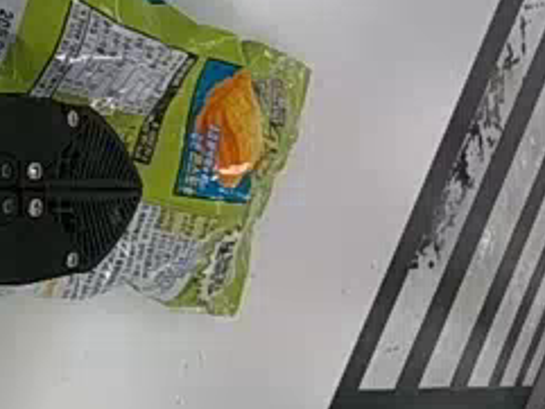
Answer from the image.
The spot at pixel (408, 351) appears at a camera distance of 2.60 meters.
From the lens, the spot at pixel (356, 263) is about 0.47 meters away.
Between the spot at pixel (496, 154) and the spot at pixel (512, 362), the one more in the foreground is the spot at pixel (496, 154).
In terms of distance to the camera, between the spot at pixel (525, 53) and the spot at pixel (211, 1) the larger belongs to the spot at pixel (525, 53).
